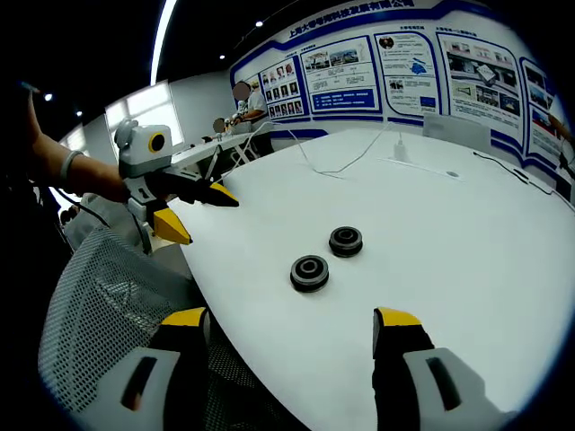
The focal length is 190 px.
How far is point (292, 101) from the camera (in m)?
2.778
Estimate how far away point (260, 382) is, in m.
0.128
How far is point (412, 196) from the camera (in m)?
0.327
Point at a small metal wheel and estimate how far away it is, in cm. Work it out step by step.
Location: (310, 274)
Edges: (290, 273), (328, 273)
Apparent size = 328 - 290 = 38 px
Real size ~ 4.1 cm
Depth = focal length * real size / apparent size = 190 * 4.1 / 38 = 20.5 cm
